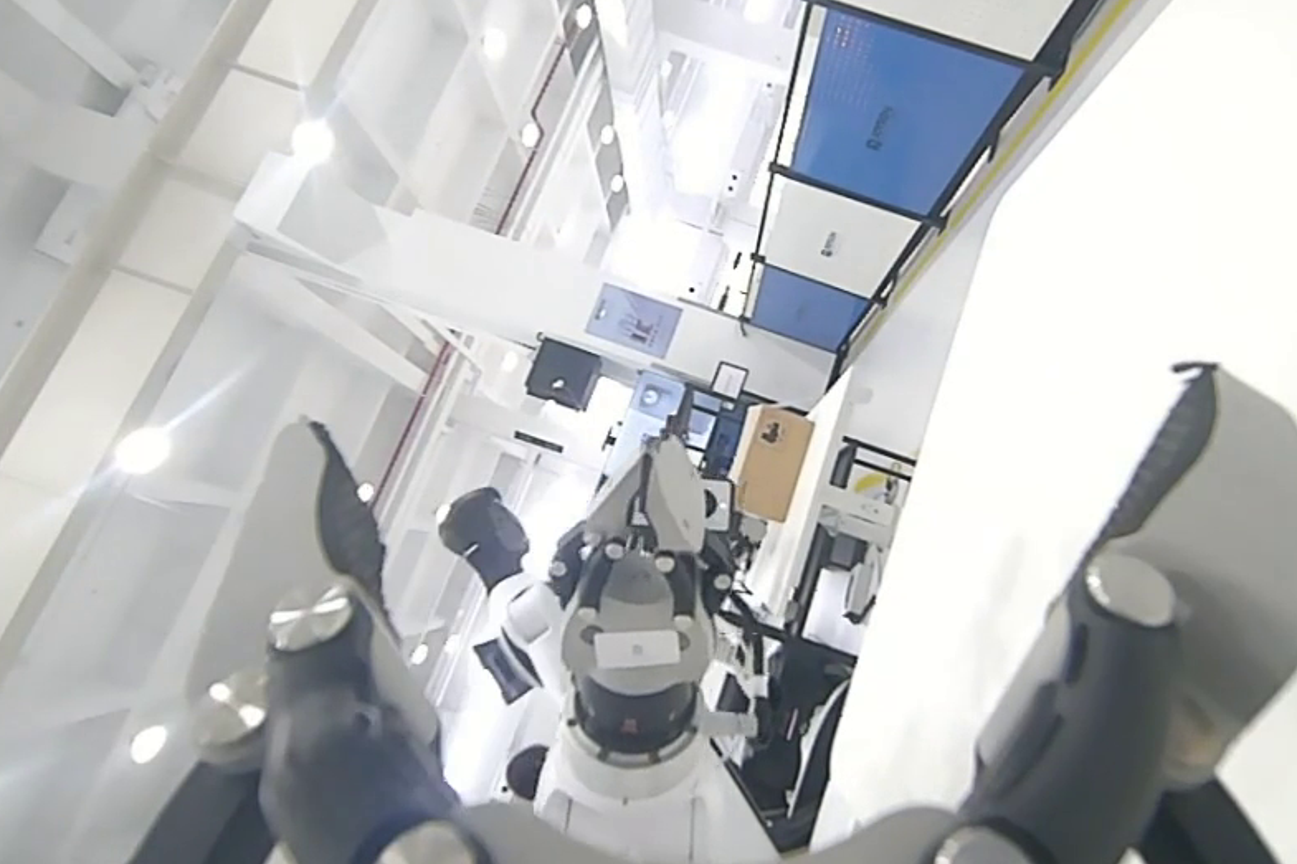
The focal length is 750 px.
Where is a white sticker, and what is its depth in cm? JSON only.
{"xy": [656, 641], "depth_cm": 35.9}
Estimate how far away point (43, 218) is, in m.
4.46
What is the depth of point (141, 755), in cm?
564.7
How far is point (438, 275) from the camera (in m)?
5.75
